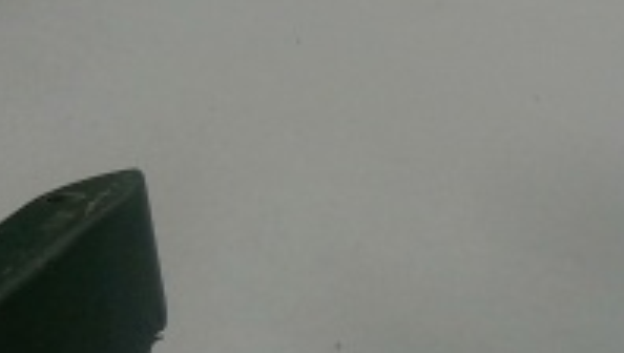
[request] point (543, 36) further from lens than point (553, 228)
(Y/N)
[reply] Y
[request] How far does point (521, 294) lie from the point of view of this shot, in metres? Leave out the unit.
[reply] 0.14
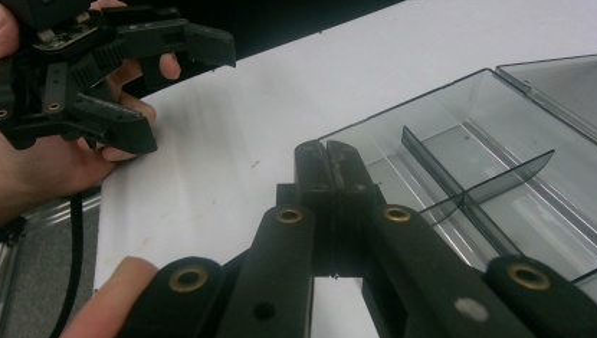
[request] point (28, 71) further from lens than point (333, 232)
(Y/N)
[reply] Y
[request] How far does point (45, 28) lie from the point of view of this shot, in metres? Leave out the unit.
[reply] 0.19
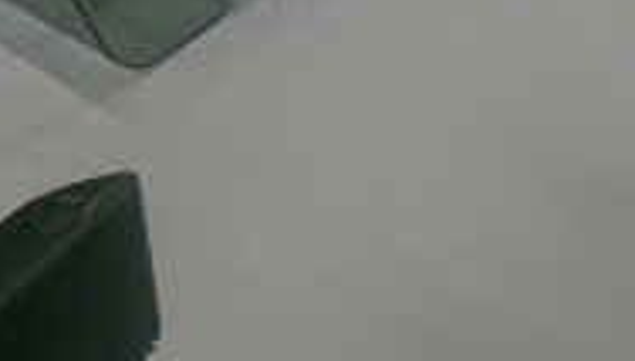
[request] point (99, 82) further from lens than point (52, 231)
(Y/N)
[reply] Y
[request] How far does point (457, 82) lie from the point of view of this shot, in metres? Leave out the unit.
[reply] 0.25
